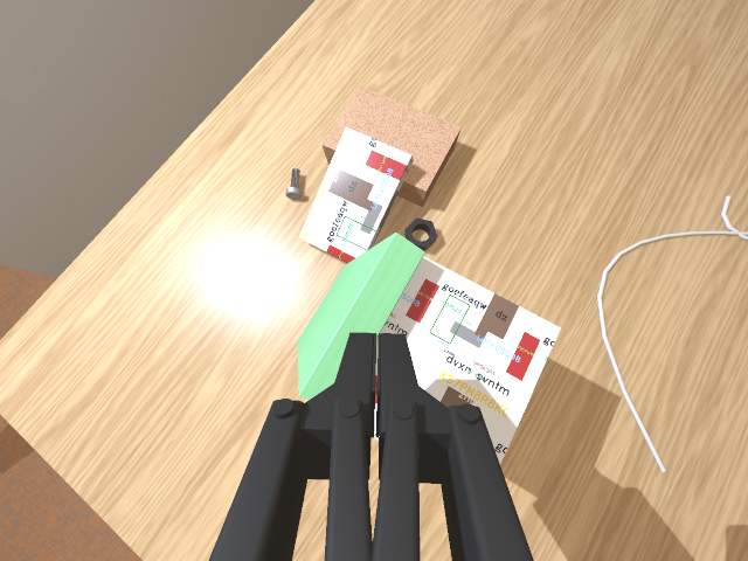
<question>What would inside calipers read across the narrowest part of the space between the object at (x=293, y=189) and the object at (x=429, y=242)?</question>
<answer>approx. 107 millimetres</answer>
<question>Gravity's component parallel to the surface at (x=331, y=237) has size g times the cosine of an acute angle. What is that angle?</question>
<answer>approx. 70°</answer>
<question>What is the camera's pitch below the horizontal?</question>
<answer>approx. 76°</answer>
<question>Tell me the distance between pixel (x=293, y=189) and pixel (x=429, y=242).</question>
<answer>approx. 137 millimetres</answer>
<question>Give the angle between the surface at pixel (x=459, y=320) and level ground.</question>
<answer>approx. 0°</answer>
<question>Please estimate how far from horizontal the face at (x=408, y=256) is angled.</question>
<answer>approx. 20°</answer>
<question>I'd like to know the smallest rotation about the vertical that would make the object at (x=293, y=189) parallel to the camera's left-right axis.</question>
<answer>approx. 89°</answer>
